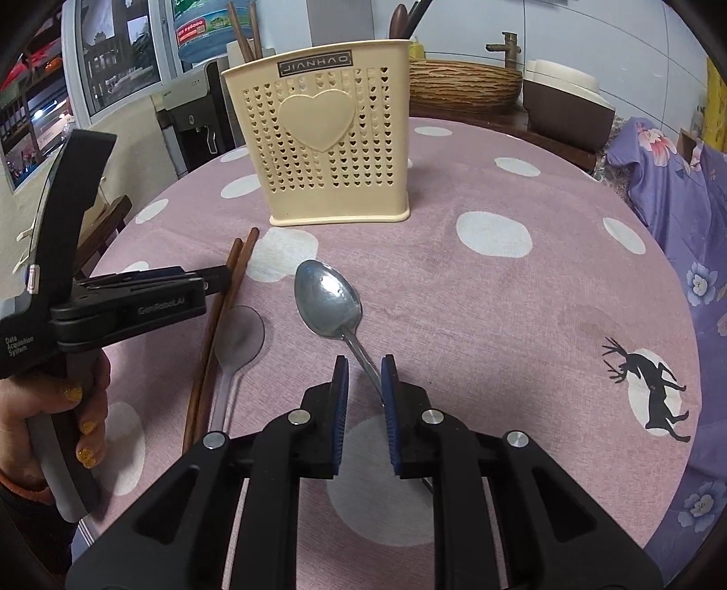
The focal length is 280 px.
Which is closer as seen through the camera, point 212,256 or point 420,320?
point 420,320

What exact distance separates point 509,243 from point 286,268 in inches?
7.20

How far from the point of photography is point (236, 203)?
301 millimetres

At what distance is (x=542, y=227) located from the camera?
0.223 meters

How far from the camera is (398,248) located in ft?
0.701

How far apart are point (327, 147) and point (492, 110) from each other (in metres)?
0.635

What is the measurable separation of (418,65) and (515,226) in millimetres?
572

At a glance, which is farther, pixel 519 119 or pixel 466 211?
pixel 519 119

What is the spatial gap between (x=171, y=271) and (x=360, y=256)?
0.136 metres

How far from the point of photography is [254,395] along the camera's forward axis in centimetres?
14.1

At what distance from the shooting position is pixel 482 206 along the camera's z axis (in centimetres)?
25.0

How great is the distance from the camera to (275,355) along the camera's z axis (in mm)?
158

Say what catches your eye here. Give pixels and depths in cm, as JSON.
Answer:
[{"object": "metal spoon", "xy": [328, 302], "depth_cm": 16.3}, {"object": "cream utensil holder", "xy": [334, 136], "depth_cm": 18.4}]

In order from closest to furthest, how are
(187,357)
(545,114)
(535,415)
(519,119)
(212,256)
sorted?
1. (535,415)
2. (187,357)
3. (212,256)
4. (545,114)
5. (519,119)

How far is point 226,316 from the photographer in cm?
17.8

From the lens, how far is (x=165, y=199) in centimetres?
36.5

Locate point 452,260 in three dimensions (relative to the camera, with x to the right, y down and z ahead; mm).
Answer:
(65, -24, 200)

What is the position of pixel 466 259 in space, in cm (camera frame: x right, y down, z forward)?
(7.7, -2.5, 19.9)
